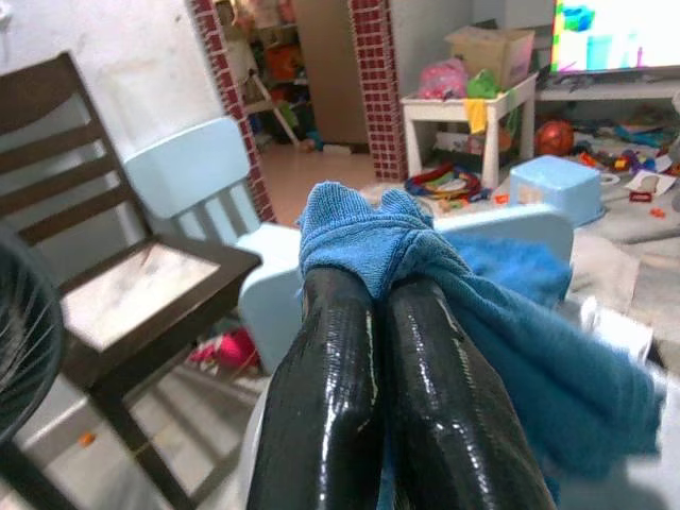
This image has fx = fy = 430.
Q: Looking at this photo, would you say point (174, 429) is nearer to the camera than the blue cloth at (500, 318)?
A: Nope.
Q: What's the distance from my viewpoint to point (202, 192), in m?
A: 1.209 meters.
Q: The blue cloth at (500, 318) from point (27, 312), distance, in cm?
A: 46.0 centimeters.
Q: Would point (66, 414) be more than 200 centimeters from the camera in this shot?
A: Nope.
